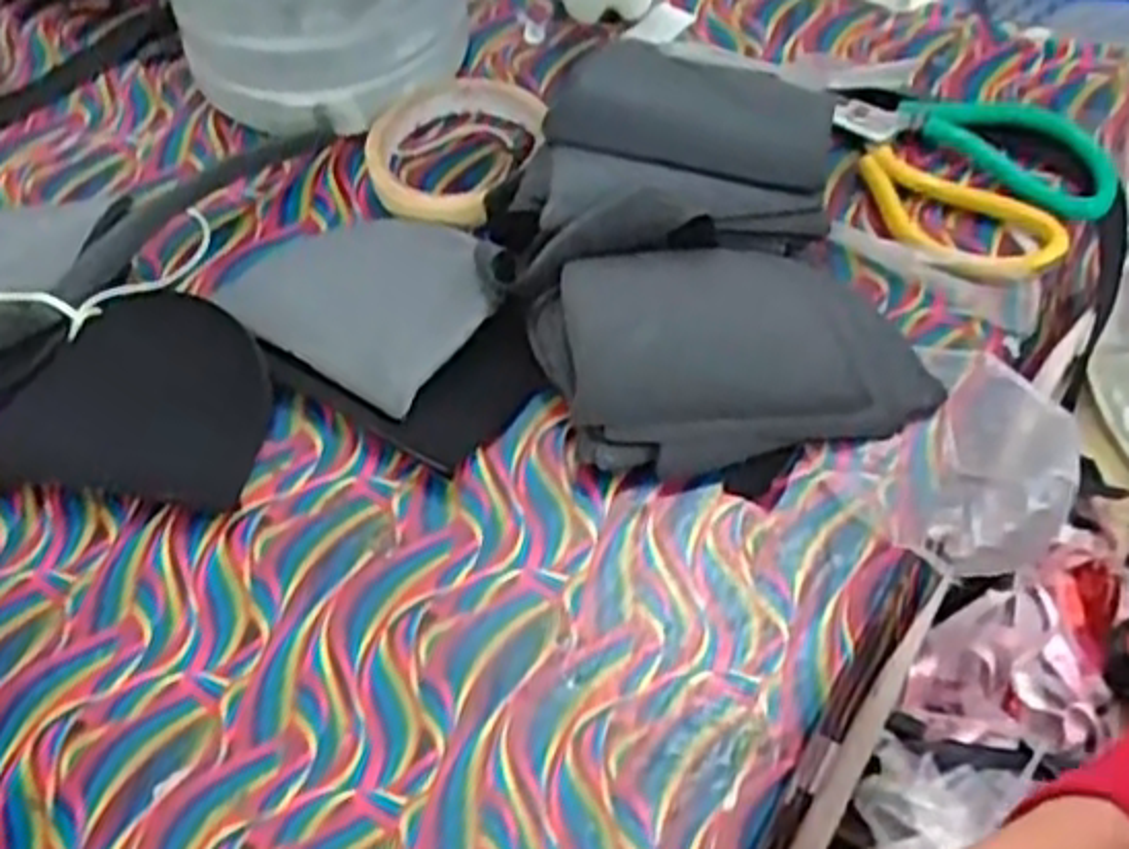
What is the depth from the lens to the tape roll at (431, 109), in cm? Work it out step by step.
Edge pixels: (365, 141), (540, 141)
Real span across the view ≈ 8.6 cm
Span in the image = 540 − 365 = 175 px
Focal length ≈ 1160 px
Depth = focal length × real span / span in the image = 1160 × 8.6 / 175 = 57.0 cm
